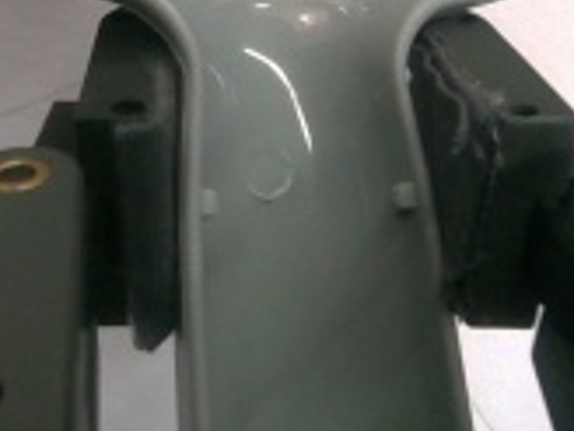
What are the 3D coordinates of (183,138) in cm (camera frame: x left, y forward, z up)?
(1.2, 8.6, 0.9)

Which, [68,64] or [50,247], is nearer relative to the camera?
[50,247]

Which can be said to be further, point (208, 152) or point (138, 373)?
point (138, 373)

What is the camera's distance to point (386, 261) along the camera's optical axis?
0.291ft

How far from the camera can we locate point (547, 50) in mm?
247

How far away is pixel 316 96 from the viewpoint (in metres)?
0.09

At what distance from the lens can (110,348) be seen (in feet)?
0.56

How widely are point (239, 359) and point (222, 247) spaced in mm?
12

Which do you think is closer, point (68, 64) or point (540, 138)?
point (540, 138)

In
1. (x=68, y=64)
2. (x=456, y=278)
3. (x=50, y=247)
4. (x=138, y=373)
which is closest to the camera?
(x=50, y=247)

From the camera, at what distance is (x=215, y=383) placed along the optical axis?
3.26 inches

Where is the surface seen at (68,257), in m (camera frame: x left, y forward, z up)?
(0.019, 0.065, -0.004)

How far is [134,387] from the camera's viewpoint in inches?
6.63

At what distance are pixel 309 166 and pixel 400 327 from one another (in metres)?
0.02

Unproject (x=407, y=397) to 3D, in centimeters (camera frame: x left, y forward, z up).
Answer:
(-1.3, 8.4, -1.9)

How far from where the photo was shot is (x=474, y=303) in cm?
8.8

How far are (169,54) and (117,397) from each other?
0.10 meters

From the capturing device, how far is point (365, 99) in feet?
0.31

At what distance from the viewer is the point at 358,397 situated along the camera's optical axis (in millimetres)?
84

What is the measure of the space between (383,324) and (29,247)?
0.132ft

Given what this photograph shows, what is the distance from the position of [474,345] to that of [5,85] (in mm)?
135

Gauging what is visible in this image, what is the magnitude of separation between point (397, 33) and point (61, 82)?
0.12 meters

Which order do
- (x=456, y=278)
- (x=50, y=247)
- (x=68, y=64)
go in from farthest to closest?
(x=68, y=64) > (x=456, y=278) > (x=50, y=247)
